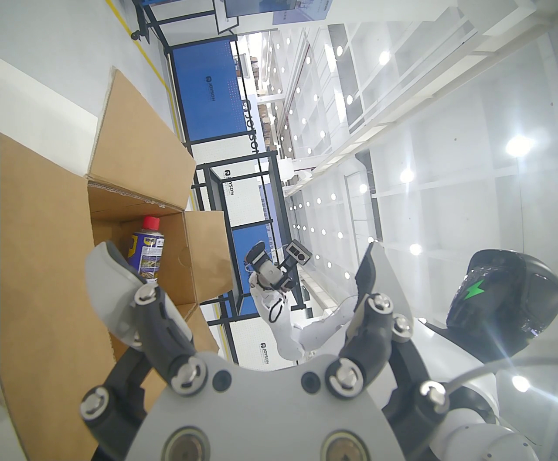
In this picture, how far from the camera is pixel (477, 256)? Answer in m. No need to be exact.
0.48 m
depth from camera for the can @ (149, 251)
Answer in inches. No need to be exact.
17 in
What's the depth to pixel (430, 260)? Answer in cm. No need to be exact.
377 cm
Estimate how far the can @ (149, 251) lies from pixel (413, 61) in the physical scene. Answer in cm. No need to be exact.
492 cm
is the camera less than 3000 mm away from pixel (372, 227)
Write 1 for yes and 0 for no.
0
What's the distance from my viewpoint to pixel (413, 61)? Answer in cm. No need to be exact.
327 cm
